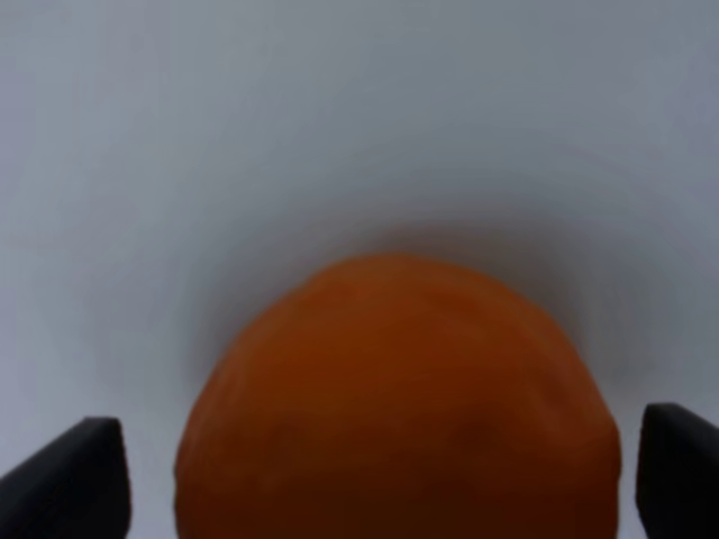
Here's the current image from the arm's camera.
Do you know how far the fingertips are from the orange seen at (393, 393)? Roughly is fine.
0.03 meters

